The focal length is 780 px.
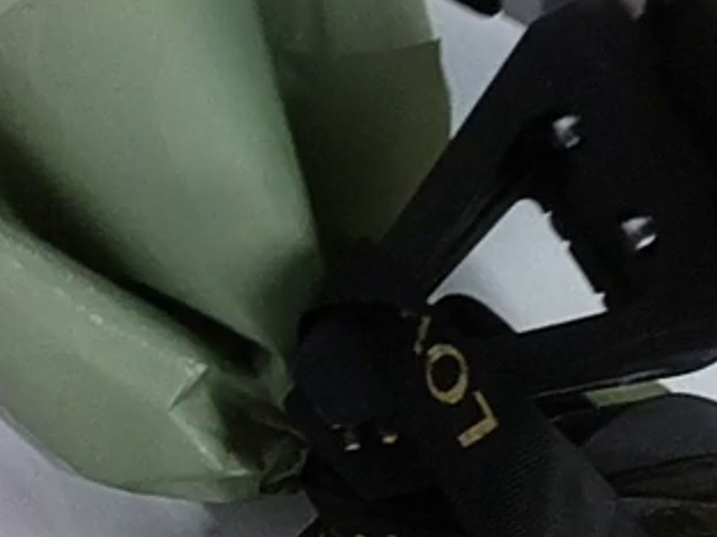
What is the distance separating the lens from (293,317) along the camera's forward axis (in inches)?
6.19

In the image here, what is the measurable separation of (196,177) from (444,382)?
0.204ft

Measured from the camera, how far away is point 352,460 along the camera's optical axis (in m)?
0.143

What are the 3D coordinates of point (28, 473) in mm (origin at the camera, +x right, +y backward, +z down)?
(-84, -185, 54)

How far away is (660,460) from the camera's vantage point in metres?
0.165

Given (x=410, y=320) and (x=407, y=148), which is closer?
(x=410, y=320)

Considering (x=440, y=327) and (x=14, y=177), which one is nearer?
(x=440, y=327)

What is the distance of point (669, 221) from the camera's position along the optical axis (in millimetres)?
116

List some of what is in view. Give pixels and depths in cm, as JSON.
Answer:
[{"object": "lettered ribbon", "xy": [476, 446], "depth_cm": 12.7}, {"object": "paper", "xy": [134, 113], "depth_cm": 14.7}]

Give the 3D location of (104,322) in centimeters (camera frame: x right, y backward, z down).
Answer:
(-5.2, -15.4, 1.2)

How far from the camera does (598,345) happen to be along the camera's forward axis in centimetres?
12.0

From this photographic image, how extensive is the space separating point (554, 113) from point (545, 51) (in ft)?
0.036

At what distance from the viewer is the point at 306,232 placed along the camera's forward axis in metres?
0.161

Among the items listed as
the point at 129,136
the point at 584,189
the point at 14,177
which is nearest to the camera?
the point at 584,189

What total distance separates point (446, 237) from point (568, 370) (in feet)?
0.102

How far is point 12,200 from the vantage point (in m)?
0.176

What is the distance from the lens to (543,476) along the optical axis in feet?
0.410

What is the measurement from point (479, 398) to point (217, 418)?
0.064m
